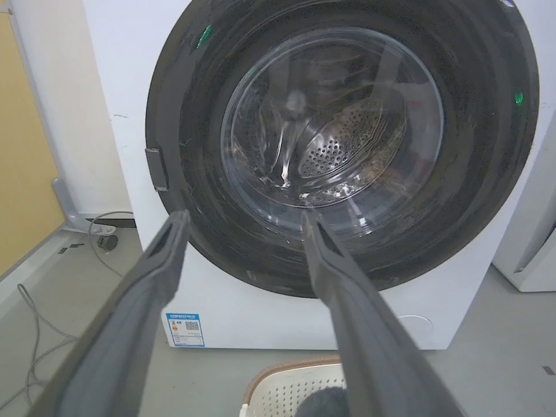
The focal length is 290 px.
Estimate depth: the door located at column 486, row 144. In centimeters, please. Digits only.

37.1

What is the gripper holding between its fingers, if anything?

Nothing

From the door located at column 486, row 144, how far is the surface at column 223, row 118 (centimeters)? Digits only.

34.3

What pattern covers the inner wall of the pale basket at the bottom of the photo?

Rows of small dots or holes

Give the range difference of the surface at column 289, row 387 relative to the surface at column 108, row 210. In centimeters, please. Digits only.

-55.9

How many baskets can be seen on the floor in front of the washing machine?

There is one basket.

